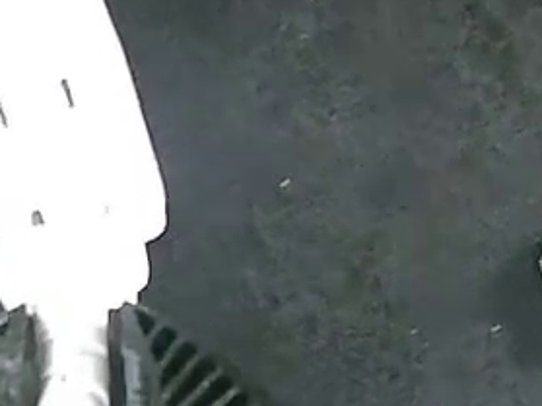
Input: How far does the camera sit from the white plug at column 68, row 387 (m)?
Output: It's 0.126 metres away.
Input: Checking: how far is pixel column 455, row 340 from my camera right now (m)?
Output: About 0.205 metres from the camera.
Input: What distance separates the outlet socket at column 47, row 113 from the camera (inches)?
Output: Roughly 5.4 inches from the viewpoint.
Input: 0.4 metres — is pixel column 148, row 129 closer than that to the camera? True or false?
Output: True.
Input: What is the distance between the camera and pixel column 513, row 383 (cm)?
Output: It's 21.3 centimetres away.
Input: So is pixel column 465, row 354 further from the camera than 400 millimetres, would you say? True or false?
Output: False.
